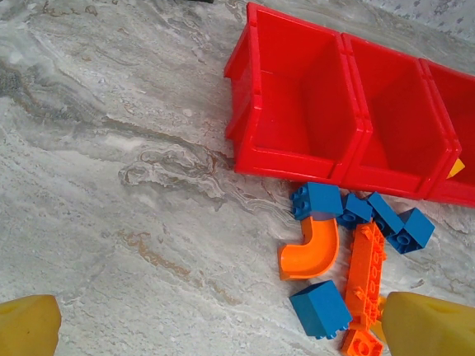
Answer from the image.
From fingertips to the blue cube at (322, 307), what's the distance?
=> It's 8.7in.
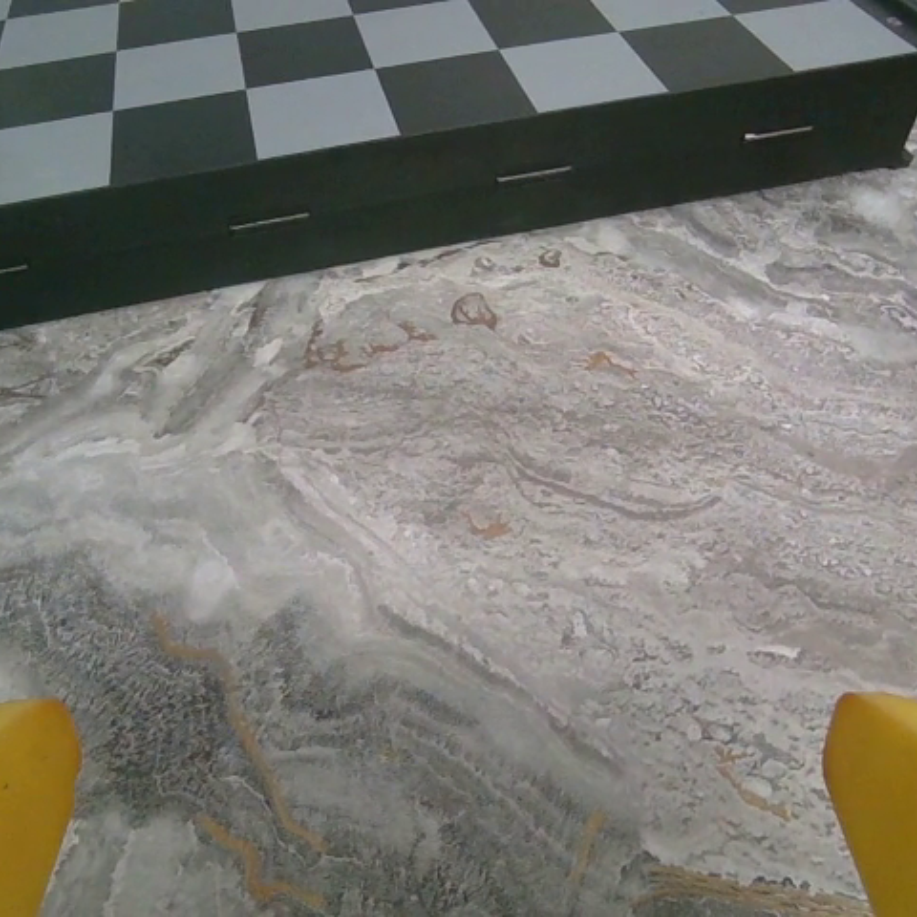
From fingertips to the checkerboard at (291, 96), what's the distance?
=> It's 7.8in.
